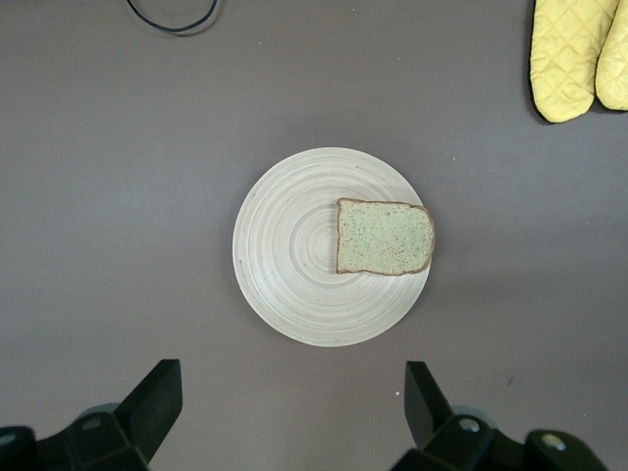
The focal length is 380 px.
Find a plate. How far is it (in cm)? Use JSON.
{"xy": [287, 231], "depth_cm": 59.7}
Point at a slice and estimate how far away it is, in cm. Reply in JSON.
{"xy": [387, 237], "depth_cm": 56.7}
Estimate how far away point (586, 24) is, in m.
0.573
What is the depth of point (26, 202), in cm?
61.1
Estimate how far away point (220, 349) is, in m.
0.628
